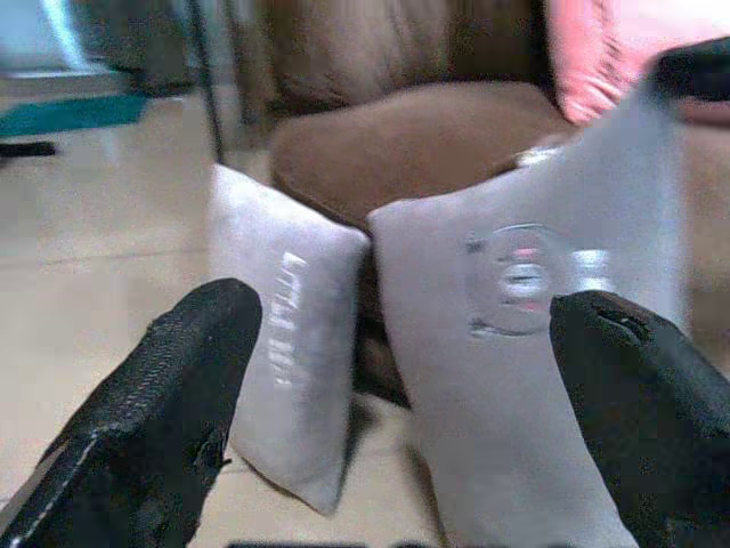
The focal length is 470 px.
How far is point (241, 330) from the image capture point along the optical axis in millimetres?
89

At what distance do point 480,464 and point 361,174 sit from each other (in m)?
0.335

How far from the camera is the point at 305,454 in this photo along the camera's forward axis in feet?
1.790

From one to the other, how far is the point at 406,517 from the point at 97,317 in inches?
27.12

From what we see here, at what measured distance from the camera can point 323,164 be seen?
581mm

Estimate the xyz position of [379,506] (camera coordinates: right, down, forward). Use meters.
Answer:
(0.009, 0.310, 0.621)

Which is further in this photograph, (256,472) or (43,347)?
(43,347)

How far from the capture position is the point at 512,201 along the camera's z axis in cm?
32.6

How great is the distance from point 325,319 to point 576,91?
435 mm

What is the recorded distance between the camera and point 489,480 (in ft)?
1.299

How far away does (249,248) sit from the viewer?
48.8 cm

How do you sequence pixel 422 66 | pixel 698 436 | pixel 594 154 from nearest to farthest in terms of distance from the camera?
pixel 698 436 → pixel 594 154 → pixel 422 66

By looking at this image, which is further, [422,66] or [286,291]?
[422,66]

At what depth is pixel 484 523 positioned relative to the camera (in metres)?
0.416

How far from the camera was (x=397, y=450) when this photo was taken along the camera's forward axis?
680 mm

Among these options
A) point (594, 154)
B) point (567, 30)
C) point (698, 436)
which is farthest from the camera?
point (567, 30)

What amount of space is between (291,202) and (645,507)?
469 mm

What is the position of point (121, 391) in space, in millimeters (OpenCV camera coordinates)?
(-34, 16, 62)

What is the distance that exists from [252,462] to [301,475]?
0.071m

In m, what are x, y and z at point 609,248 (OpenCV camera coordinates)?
(0.146, -0.016, 0.287)

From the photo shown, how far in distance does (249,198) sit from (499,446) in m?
0.357

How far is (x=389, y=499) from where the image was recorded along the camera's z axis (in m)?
0.629

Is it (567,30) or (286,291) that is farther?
(567,30)
